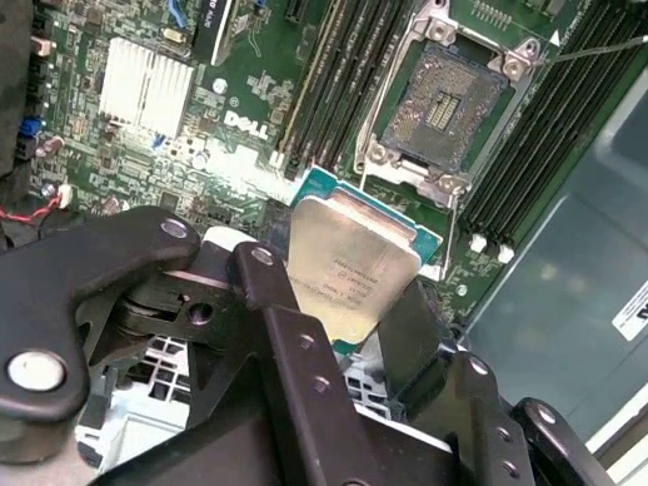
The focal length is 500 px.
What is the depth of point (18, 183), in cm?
29.3
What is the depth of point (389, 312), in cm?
15.5
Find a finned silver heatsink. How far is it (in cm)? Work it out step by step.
Position in the image: (145, 88)
Endpoints: (105, 75), (185, 100)
Apparent size = √((185 − 105)² + (100 − 75)²) = 84 px
Real size ≈ 4.4 cm
Distance from the camera = focal length × real size / apparent size = 500 × 4.4 / 84 = 26.2 cm
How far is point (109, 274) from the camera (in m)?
0.082
